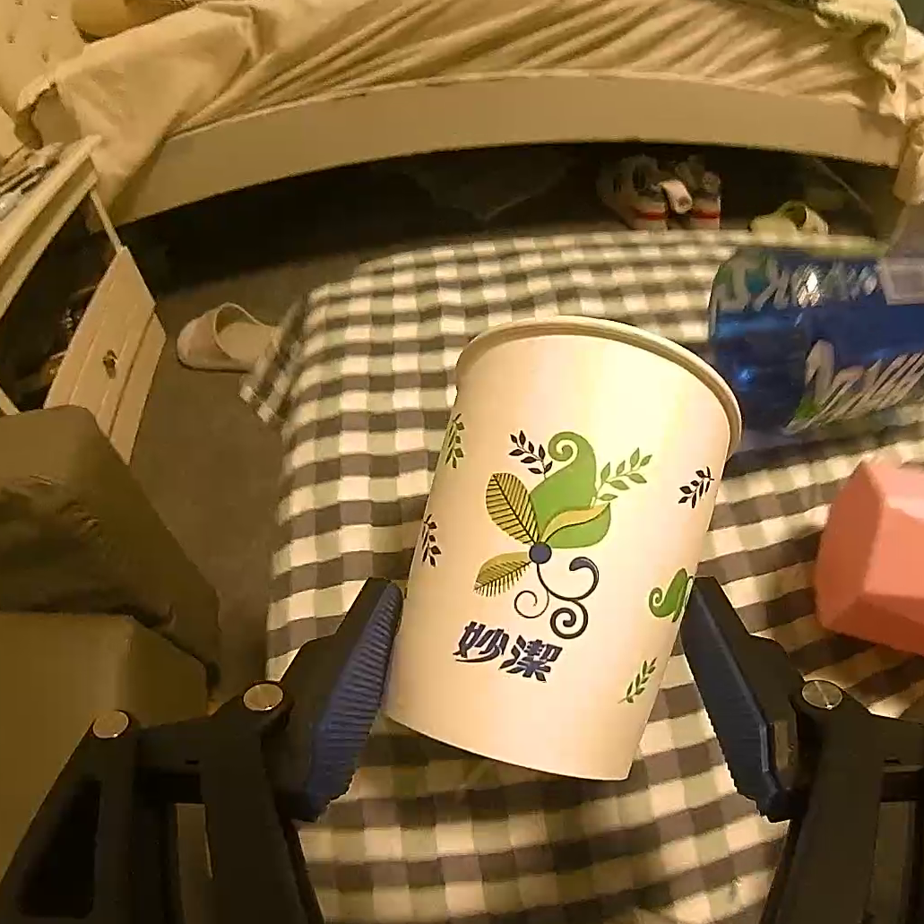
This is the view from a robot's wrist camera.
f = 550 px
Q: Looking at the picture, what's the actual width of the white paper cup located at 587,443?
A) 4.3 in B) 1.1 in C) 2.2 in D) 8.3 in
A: C
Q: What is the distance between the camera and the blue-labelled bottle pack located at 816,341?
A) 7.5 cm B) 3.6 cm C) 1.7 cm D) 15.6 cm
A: D
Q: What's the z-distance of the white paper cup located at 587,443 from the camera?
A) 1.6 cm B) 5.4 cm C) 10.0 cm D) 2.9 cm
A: C
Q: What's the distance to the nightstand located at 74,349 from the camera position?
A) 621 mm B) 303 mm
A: A
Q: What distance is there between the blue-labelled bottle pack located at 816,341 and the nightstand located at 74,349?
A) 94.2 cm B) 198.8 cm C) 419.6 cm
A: A
